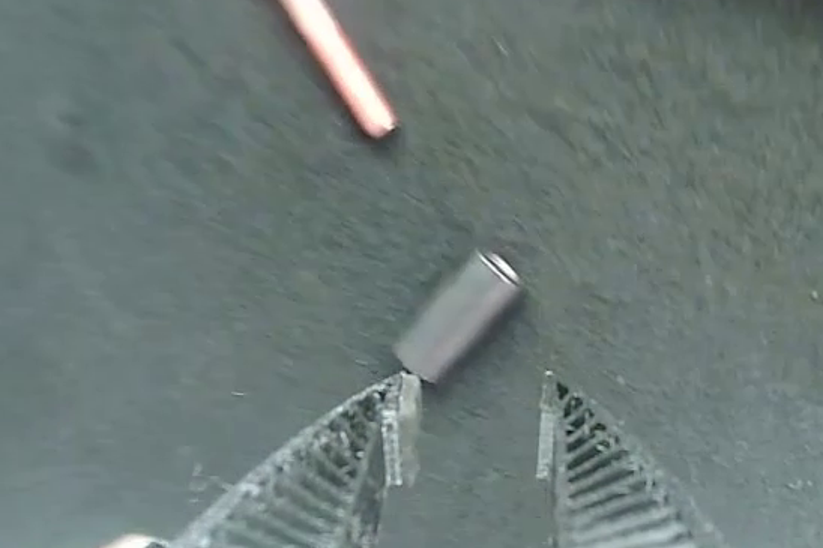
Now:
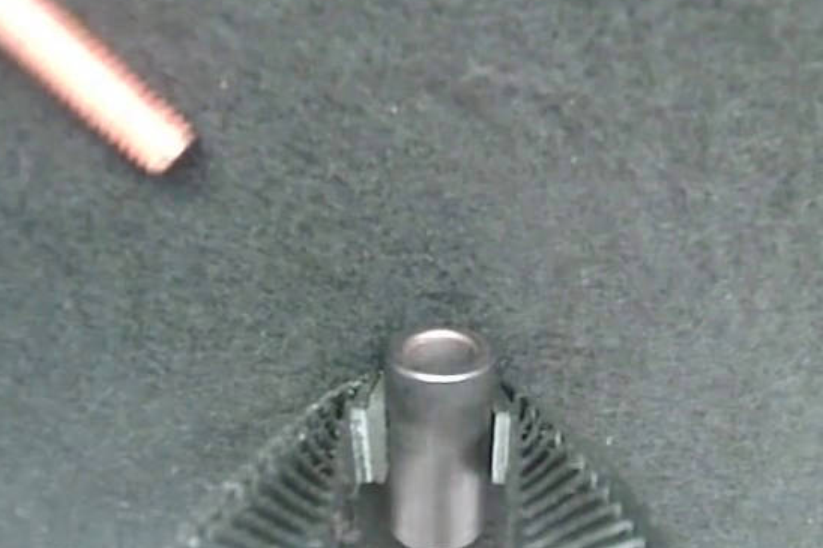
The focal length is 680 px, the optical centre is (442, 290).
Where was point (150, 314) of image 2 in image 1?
[343, 229]
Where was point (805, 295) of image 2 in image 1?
[764, 289]
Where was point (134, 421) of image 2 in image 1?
[312, 299]
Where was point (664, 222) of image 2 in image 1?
[666, 218]
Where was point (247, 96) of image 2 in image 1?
[428, 105]
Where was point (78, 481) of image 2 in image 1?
[266, 336]
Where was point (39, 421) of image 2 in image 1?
[259, 288]
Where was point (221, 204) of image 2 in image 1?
[399, 167]
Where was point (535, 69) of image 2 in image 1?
[594, 109]
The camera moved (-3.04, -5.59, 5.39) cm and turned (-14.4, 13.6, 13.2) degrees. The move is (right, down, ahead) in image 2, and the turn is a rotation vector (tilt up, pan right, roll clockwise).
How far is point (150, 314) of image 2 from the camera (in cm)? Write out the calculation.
Match in image 1: (343, 229)
Lens distortion: small
Corrected for the turn = (343, 229) rotated by (14.4, -13.6, -13.2) degrees = (125, 87)
Disparity in y = 87 - 314 = -227 px
Pixels from centre = 87 - 290 = -203 px
Depth = (focal length * move down - pixels from centre * move ahead) / disparity = (680 * (-5.59) - (-203) * 5.39) / (-227) = (-3801.2 - (-1094.17)) / (-227) = -2707.03 / (-227) = 11.9 cm
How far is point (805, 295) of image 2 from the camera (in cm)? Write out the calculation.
Match in image 1: (764, 289)
Lens distortion: small
Corrected for the turn = (764, 289) rotated by (14.4, -13.6, -13.2) degrees = (566, 68)
Disparity in x = 566 - 805 = -239 px
Pixels from centre = 566 - 442 = 124 px
Depth = (focal length * move right - pixels from centre * move ahead) / disparity = (680 * (-3.04) - 124 * 5.39) / (-239) = (-2067.2 - 668.36) / (-239) = -2735.56 / (-239) = 11.4 cm
